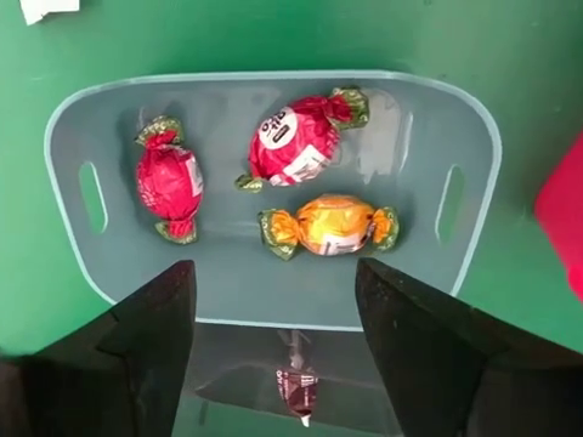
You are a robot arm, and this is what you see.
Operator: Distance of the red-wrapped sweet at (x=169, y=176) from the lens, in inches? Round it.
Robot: roughly 7in
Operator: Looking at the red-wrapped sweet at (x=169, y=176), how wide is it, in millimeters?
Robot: roughly 30mm
